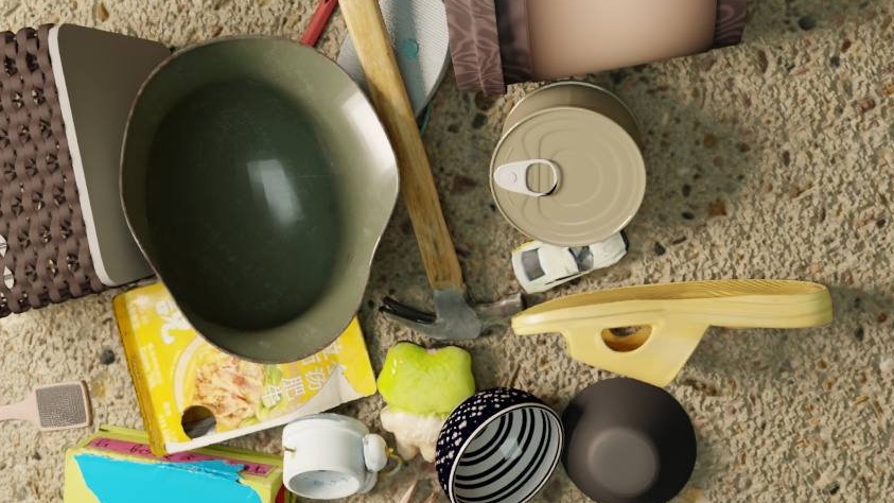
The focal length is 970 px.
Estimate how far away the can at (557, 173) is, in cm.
83.1
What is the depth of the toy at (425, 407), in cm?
91.1
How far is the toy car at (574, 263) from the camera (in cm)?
87.7
